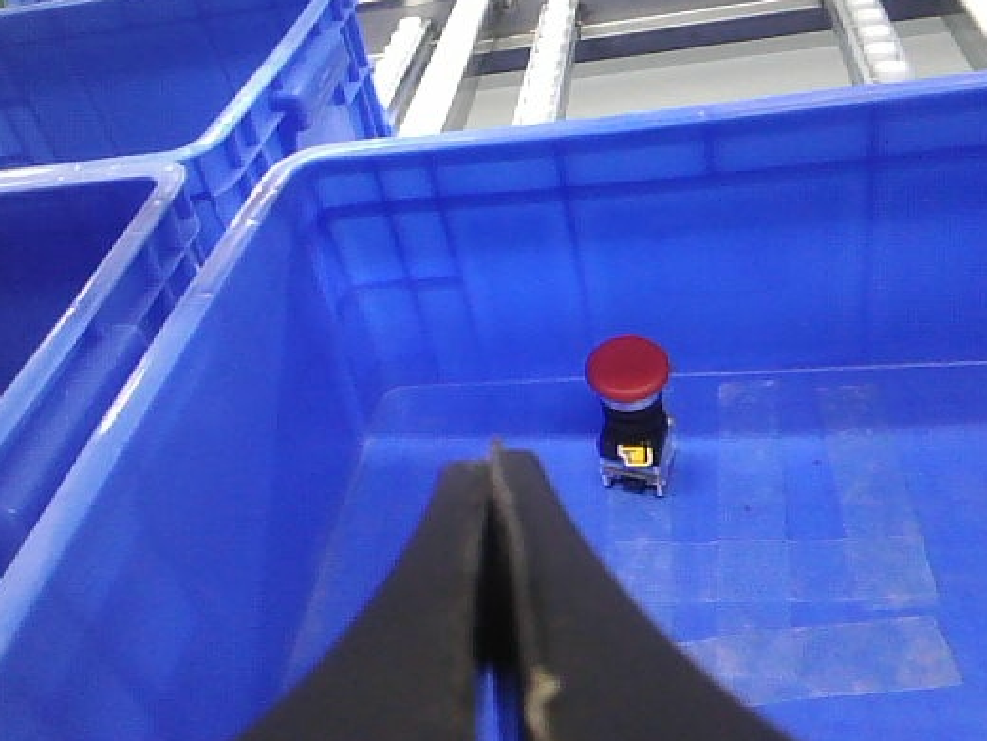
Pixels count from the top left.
Tell me how wide the red button at pixel 627,367 is. In millimetres, please. A rough figure will do. Leave out the unit.
Answer: 37
How far off is the red button at pixel 627,367 from the blue box at pixel 219,75 (millimetres)? A rough figure will do. Leave out the unit.
Answer: 536
camera to the red button at pixel 627,367 distance pls
In millimetres, please. A rough figure will do. Leave out the unit.
Answer: 429
